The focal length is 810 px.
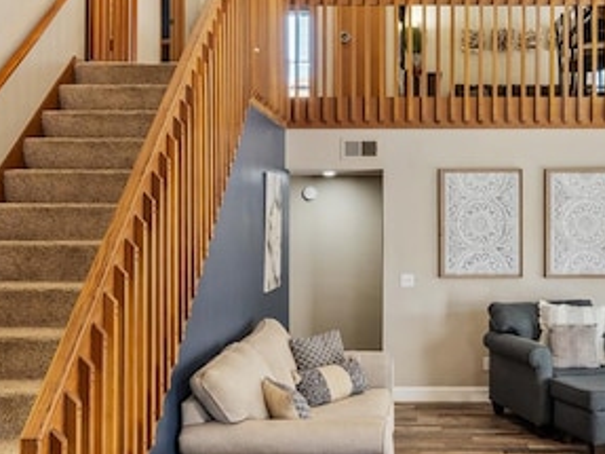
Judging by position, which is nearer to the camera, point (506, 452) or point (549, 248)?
point (506, 452)

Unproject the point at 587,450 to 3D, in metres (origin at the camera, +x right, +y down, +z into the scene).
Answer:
(1.97, 1.55, 5.43)

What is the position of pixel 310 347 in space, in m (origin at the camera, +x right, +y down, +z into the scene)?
(0.06, 0.77, 5.22)

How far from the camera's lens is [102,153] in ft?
16.1

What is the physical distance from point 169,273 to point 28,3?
264 cm

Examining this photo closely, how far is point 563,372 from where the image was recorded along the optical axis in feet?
19.8

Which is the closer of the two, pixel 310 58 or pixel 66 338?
pixel 66 338

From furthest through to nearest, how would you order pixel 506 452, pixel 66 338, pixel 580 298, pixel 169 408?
pixel 580 298
pixel 506 452
pixel 169 408
pixel 66 338

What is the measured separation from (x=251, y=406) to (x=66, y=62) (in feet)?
9.74

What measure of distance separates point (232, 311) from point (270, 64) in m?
2.23

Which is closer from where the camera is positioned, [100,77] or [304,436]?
[304,436]

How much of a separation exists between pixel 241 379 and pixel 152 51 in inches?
180

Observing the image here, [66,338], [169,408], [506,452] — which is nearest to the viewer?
[66,338]

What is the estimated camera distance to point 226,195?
4.52 meters

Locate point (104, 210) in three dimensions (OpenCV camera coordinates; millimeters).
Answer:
(-1011, -86, 4343)

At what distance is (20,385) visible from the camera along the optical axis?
11.3ft

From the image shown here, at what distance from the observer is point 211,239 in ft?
13.7

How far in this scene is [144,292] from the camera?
3.04 m

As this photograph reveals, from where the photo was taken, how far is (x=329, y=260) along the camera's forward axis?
848 cm

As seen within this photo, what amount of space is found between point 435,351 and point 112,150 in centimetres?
359

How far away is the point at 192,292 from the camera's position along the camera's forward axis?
3.73 m

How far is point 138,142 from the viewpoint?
191 inches

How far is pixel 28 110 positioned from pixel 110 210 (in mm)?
1172
